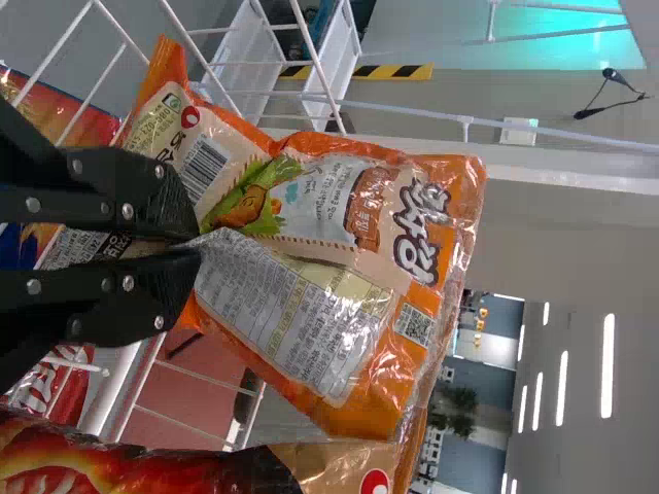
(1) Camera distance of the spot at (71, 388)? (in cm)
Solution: approximately 23.0 centimeters
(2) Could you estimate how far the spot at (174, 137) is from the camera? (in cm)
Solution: approximately 18.0 centimeters
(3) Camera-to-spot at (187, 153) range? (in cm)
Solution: approximately 18.1 centimeters
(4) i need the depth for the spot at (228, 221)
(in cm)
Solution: approximately 17.7 centimeters
